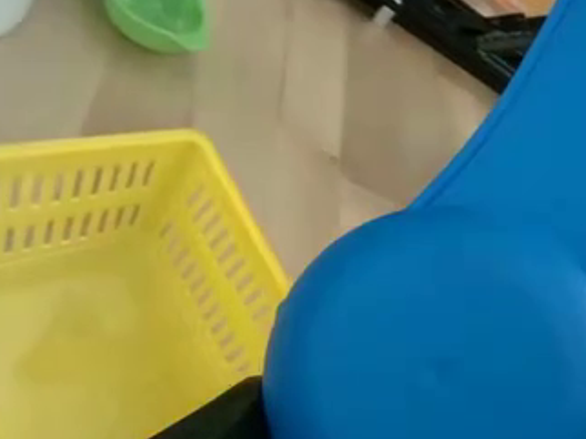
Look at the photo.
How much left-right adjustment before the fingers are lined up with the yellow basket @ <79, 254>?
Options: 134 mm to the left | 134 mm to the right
134 mm to the left

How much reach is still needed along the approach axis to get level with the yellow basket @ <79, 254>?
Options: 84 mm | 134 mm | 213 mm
134 mm

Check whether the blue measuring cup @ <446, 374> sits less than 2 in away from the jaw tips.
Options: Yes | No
Yes

